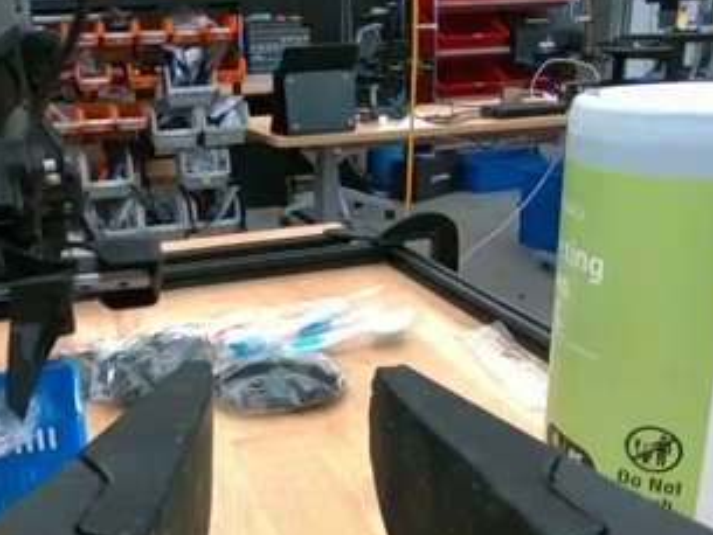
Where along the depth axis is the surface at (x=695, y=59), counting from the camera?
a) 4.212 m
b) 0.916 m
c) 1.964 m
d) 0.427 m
a
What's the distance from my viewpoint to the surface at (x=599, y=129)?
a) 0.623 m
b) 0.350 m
b
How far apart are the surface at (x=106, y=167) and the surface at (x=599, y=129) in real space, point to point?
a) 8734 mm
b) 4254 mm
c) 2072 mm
c
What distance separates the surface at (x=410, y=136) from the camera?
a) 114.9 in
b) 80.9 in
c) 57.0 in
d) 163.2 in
b
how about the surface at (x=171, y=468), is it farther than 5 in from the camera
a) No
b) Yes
a
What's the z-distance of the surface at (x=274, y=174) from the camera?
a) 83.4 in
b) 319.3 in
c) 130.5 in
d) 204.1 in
c
